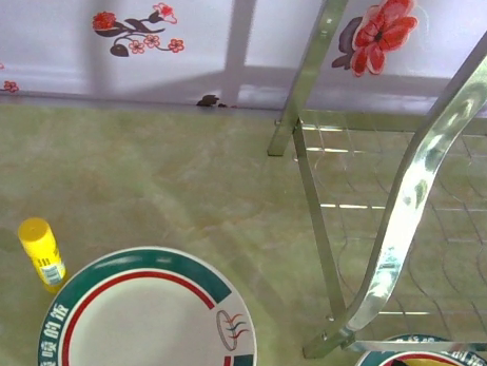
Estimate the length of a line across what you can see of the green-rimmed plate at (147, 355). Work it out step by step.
Actual size ≈ 19.7 cm
Edge pixels: (38, 355), (256, 355)
Size in the image = 256 - 38 = 218 px
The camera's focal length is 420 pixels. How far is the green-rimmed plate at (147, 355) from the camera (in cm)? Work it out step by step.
Depth = focal length × actual size / size in the image = 420 × 19.7 / 218 = 38.0 cm
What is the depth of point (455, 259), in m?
0.48
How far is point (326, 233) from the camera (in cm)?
40.3
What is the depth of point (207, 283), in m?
0.42
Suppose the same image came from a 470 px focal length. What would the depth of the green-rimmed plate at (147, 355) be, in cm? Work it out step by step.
Depth = focal length × actual size / size in the image = 470 × 19.7 / 218 = 42.5 cm
